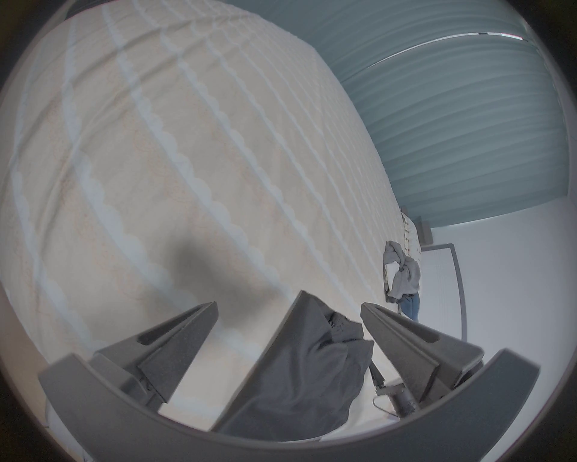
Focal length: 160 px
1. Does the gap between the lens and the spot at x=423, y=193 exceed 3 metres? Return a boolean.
False
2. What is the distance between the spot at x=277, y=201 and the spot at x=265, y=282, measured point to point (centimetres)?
10 centimetres or so.
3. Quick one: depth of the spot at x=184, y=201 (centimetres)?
12 centimetres, roughly.
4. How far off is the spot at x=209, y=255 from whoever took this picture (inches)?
It's roughly 5 inches from the lens.
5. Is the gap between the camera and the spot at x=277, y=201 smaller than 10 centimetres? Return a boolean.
False
